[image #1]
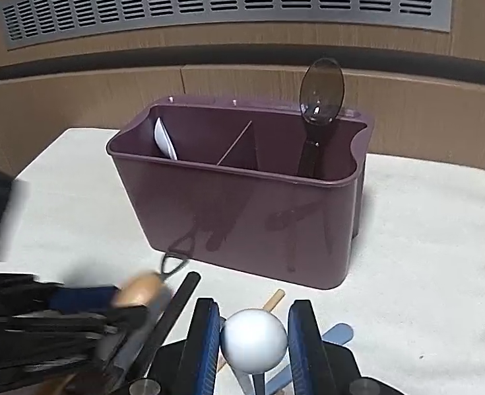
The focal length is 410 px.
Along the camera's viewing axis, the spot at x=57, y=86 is 53.8 cm out.
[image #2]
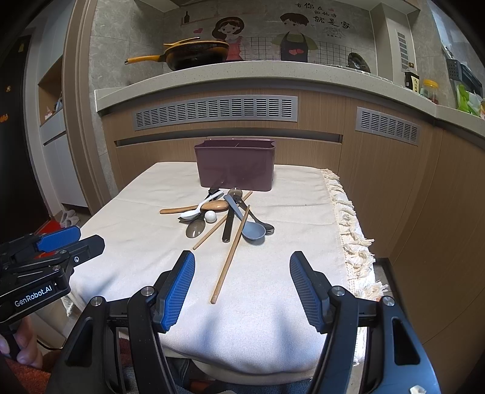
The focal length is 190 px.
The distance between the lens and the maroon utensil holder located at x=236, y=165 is 41.5 cm.
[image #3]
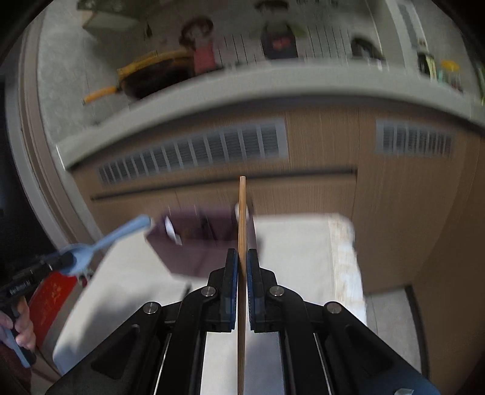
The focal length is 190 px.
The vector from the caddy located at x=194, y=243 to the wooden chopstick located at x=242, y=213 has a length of 15.3 cm.
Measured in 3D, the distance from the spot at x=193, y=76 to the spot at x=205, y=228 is 59.5 cm.
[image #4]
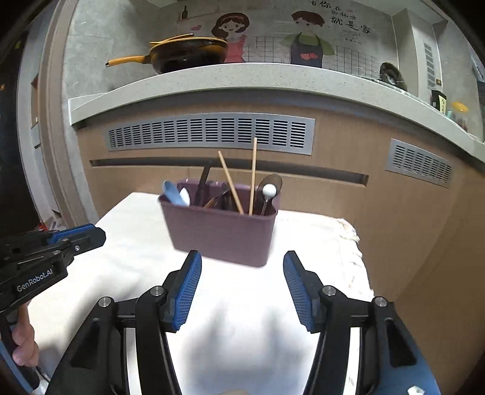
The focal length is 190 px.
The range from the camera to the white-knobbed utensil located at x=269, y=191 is 28.8 cm.
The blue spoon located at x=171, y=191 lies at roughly 29.3 cm from the camera.
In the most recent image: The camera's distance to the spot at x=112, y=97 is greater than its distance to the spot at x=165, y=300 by 28.4 cm.
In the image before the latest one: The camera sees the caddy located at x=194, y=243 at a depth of 26.5 cm.
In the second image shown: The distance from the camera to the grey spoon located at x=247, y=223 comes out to 32.6 cm.
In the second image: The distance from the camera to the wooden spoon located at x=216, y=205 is 36.6 cm.
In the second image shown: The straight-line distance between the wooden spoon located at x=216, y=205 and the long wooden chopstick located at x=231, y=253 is 12.4 cm.
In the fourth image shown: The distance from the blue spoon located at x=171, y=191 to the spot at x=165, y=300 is 24.5 cm.
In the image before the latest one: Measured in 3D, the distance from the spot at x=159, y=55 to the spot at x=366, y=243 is 85.6 cm.
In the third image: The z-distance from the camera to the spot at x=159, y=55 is 41.3 cm.
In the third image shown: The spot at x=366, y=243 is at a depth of 43.6 cm.
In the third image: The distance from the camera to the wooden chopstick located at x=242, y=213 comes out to 13.7 cm.
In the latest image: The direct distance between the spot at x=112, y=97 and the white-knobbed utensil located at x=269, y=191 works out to 48.9 cm.
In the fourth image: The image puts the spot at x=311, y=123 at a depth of 34.0 cm.
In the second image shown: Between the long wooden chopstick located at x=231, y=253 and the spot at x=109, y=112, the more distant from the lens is the spot at x=109, y=112.
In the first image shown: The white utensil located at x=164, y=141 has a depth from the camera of 33.9 cm.
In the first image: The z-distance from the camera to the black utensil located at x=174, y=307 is 30.5 cm.
